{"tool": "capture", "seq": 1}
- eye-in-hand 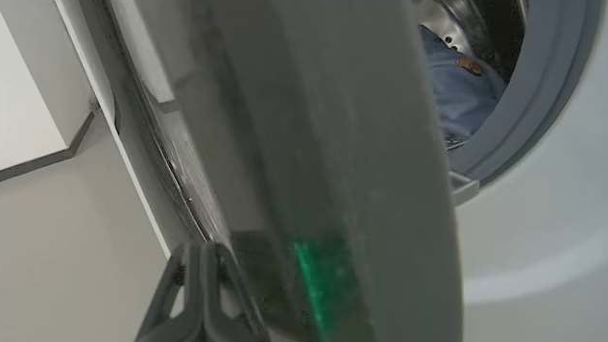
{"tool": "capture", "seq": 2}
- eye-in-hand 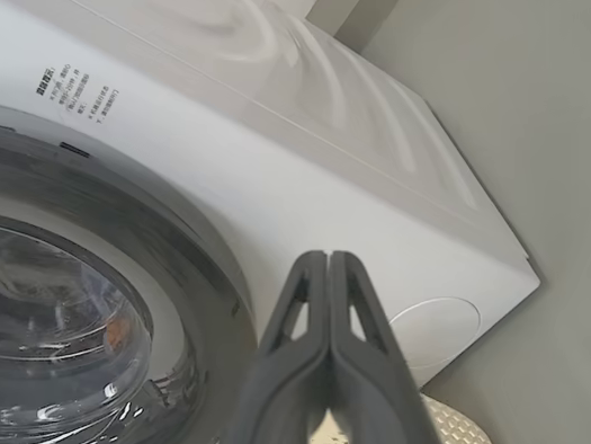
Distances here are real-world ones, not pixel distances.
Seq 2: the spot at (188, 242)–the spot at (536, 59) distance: 20 inches
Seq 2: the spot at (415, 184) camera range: 19 inches
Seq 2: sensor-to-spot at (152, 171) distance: 15 inches
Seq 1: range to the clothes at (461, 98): 17 inches
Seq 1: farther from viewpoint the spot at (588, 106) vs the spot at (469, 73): the spot at (469, 73)
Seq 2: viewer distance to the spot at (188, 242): 15 inches
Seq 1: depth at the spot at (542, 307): 13 inches
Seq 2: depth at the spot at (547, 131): 23 inches
